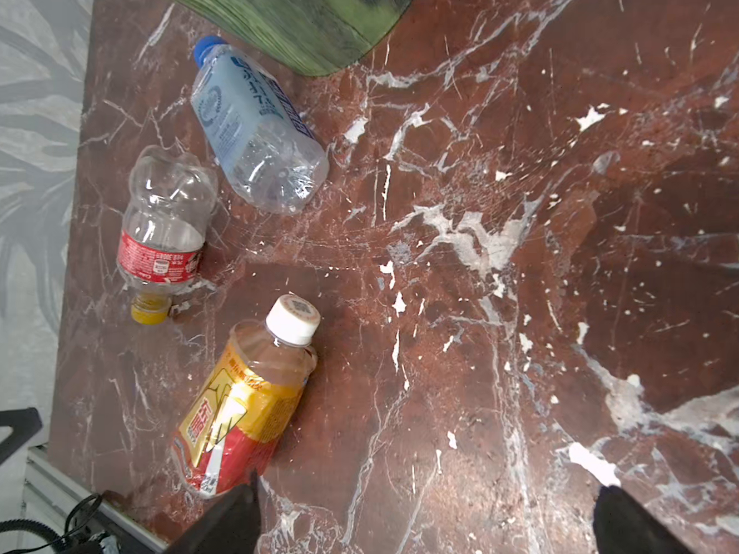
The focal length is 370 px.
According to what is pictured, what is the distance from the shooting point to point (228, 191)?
14.72 inches

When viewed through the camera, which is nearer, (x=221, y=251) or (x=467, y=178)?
(x=467, y=178)

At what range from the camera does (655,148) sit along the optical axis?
15.7 centimetres

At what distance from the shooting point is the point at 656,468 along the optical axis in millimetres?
145

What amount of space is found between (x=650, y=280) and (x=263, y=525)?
30.8 centimetres

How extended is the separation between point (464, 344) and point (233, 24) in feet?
0.76

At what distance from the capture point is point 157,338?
1.408 ft

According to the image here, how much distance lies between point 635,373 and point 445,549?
13.7 cm

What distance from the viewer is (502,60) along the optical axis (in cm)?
20.9

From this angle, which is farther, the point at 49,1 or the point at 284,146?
the point at 49,1

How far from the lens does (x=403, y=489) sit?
0.22 m

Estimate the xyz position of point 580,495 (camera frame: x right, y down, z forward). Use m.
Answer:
(0.100, 0.097, 0.162)

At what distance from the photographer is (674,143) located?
0.499 feet

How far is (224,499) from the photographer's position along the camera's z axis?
3.50 inches

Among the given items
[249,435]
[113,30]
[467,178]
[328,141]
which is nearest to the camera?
[467,178]

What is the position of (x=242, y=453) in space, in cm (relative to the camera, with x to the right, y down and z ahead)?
(-7.8, 10.5, 24.9)

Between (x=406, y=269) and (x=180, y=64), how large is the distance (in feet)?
1.24

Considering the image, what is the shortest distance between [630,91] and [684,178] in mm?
48

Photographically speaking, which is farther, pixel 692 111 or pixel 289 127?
pixel 289 127

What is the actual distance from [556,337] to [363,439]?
139 mm

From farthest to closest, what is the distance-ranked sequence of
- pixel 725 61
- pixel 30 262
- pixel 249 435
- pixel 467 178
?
1. pixel 30 262
2. pixel 249 435
3. pixel 467 178
4. pixel 725 61

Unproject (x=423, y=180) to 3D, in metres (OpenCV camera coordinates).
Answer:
(0.035, -0.057, 0.236)

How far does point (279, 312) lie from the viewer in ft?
0.81
